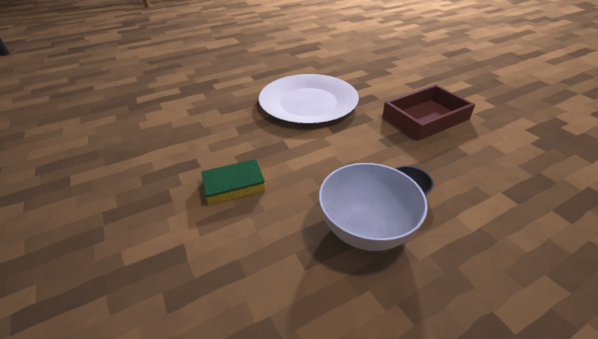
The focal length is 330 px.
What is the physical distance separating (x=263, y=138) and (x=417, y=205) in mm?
383

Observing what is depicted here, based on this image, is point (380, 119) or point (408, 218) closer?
point (408, 218)

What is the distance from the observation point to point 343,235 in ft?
1.554

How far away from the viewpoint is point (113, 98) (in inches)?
36.28

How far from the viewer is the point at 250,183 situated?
23.96 inches

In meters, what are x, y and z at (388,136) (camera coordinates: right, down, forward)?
(0.209, -0.076, 0.758)

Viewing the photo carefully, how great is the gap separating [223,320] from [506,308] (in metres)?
0.387

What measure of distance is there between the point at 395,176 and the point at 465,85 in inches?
21.70

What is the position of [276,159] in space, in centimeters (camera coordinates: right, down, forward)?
(-4.8, -2.0, 70.1)

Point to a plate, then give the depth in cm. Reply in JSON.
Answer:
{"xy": [308, 98], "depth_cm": 89.2}

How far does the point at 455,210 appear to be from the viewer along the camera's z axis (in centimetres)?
58.5

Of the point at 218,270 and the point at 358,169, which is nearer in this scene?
the point at 218,270

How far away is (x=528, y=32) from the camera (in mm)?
1261

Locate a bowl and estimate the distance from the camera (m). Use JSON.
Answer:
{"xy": [372, 205], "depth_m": 0.586}

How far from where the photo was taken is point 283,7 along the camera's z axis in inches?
62.22

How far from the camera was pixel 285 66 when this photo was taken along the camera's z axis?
3.483 ft

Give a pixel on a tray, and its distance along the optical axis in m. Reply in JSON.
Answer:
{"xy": [426, 110], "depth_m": 0.836}

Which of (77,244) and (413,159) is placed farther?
(413,159)

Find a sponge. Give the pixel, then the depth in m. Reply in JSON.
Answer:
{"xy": [233, 181], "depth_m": 0.613}

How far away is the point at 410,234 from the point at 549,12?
1578mm

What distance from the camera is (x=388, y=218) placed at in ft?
1.851
